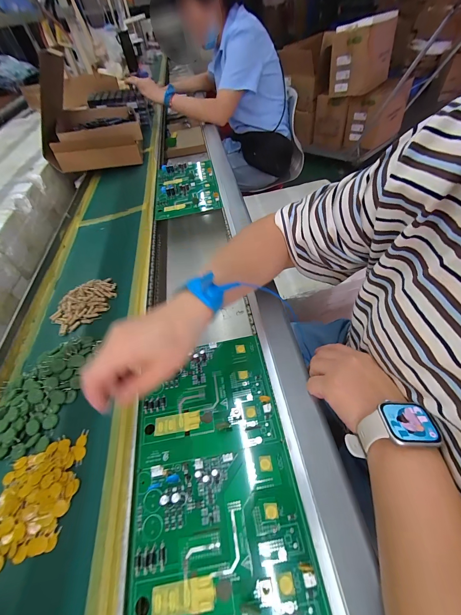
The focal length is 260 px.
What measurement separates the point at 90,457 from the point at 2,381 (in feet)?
0.60

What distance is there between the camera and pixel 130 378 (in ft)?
0.75

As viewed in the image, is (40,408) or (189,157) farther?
(189,157)

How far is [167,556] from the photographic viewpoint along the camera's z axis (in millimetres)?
234

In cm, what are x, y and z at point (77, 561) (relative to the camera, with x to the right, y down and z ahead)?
(-13.8, 23.0, 23.7)

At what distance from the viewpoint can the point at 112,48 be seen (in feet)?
4.72

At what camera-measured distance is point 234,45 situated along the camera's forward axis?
0.90m

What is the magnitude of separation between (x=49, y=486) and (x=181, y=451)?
0.14 m

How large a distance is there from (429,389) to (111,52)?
2095 millimetres

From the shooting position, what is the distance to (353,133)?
80.86 inches

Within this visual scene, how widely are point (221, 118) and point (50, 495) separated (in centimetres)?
120.6

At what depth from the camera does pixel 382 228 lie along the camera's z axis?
256 millimetres

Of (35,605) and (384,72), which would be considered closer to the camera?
(35,605)

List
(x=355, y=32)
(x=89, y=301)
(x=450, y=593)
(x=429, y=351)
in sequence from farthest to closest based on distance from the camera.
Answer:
(x=355, y=32)
(x=89, y=301)
(x=429, y=351)
(x=450, y=593)

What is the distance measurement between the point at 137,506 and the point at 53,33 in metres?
1.51

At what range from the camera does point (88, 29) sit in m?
1.22

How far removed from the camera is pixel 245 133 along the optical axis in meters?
1.11

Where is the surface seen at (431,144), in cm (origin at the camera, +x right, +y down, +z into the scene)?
(16.0, -13.0, 20.9)

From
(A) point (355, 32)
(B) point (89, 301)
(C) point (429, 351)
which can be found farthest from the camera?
(A) point (355, 32)

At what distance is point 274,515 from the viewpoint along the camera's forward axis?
24.3 cm

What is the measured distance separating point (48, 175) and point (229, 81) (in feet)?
2.26

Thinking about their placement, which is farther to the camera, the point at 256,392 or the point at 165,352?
the point at 256,392

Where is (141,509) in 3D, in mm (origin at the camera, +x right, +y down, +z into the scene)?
(-88, 200, 259)
